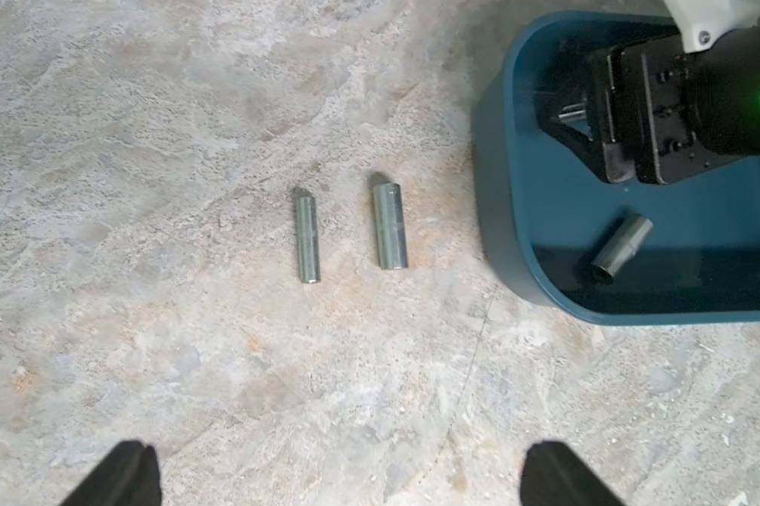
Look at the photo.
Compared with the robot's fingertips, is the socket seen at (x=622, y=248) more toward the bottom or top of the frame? Top.
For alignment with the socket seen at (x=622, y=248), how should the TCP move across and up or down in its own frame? Right: 17.7 cm; down: 9.3 cm.
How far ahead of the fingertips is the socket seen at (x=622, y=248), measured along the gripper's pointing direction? Roughly 20.5 cm.
